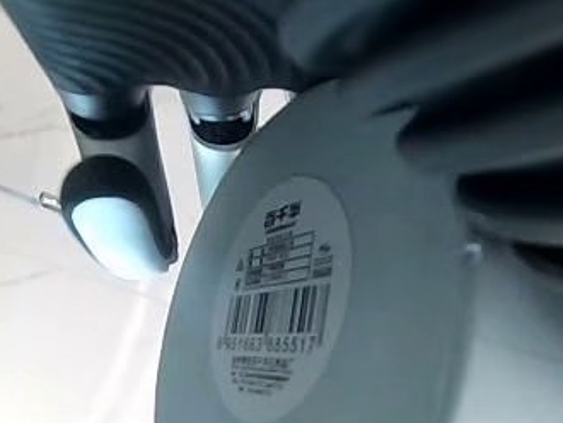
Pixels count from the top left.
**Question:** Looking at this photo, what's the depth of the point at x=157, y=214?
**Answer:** That's 4.9 inches.

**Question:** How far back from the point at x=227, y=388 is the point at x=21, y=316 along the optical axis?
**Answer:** Depth difference is 42.5 inches.

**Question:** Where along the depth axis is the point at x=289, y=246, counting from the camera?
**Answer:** Estimated at 3.5 inches.

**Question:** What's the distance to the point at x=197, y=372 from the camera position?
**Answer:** That's 3.9 inches.

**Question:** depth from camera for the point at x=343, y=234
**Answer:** It's about 3.2 inches away.

